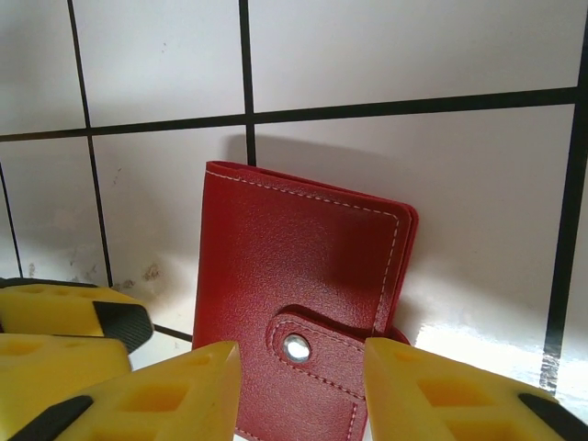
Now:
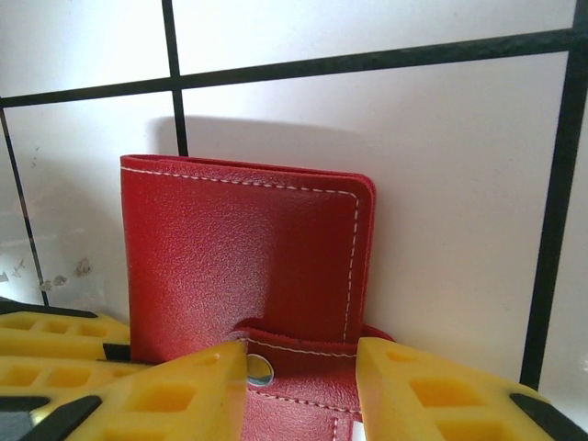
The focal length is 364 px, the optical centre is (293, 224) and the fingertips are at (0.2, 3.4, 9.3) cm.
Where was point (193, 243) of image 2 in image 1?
[258, 239]
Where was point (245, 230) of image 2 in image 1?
[304, 233]
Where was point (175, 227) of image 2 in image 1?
[244, 224]
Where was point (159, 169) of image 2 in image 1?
[238, 176]
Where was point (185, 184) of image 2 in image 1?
[258, 191]
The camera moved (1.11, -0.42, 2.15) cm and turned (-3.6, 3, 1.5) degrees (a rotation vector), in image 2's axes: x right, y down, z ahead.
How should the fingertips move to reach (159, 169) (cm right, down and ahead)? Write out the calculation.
In image 1: (238, 176)
Lens distortion: small
With the camera's turn undone = (238, 176) rotated by (3.6, -3, -1.5) degrees = (216, 154)
Disparity in x = 216 − 159 = 57 px
Pixels from centre = 216 − 293 = -77 px
Depth = (focal length × move right − pixels from centre × move ahead) / disparity = (364 × 1.11 − (-77) × 2.15) / 57 = (404.04 − (-165.55)) / 57 = 569.59 / 57 = 10.0 cm
Right of the camera = (x − centre x) × depth / focal length = (159 − 293) × 10.0 / 364 = -3.7 cm
Down from the camera = (y − centre y) × depth / focal length = (169 − 224) × 10.0 / 364 = -1.5 cm
Offset = (right, down, depth) − fingertips = (-3.7, -1.5, 10.0) − (0.2, 3.4, 9.3) = (-3.9, -4.9, 0.7) cm
Between the fingers? no
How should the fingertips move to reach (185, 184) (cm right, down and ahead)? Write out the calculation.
In image 1: (258, 191)
Lens distortion: small
With the camera's turn undone = (258, 191) rotated by (3.6, -3, -1.5) degrees = (237, 169)
Disparity in x = 237 − 185 = 52 px
Pixels from centre = 237 − 293 = -56 px
Depth = (focal length × move right − pixels from centre × move ahead) / disparity = (364 × 1.11 − (-56) × 2.15) / 52 = (404.04 − (-120.4)) / 52 = 524.44 / 52 = 10.1 cm
Right of the camera = (x − centre x) × depth / focal length = (185 − 293) × 10.1 / 364 = -3.0 cm
Down from the camera = (y − centre y) × depth / focal length = (184 − 224) × 10.1 / 364 = -1.1 cm
Offset = (right, down, depth) − fingertips = (-3.0, -1.1, 10.1) − (0.2, 3.4, 9.3) = (-3.2, -4.5, 0.8) cm
Between the fingers? no
